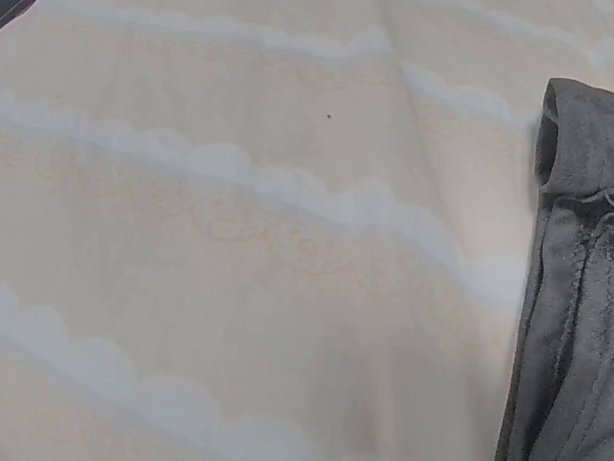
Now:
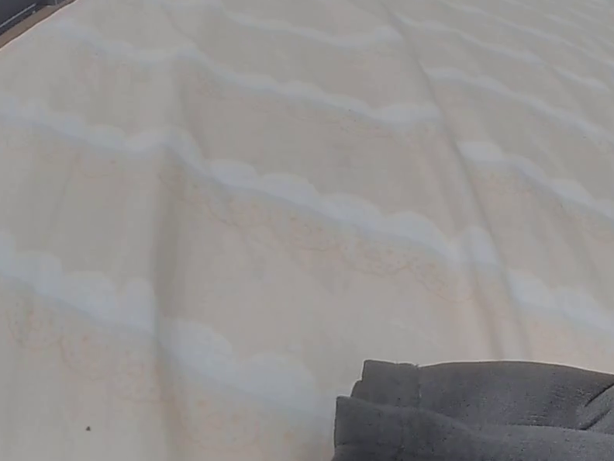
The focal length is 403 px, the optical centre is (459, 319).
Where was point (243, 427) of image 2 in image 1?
[459, 121]
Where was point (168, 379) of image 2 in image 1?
[397, 90]
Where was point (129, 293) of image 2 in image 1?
[354, 44]
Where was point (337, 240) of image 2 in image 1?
[508, 35]
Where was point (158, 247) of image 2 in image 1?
[371, 22]
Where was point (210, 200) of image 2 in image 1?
[404, 3]
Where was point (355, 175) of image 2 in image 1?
[511, 3]
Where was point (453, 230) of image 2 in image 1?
[590, 42]
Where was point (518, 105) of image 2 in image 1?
out of view
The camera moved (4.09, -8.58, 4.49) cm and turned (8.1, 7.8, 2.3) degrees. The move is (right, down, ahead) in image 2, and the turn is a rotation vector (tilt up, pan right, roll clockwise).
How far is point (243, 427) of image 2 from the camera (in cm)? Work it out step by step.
In image 1: (459, 121)
Lens distortion: too large to triangulate
Depth by eye ≈ 10.8 cm
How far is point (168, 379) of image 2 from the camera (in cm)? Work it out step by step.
In image 1: (397, 90)
Lens distortion: too large to triangulate
Depth by eye ≈ 10.6 cm
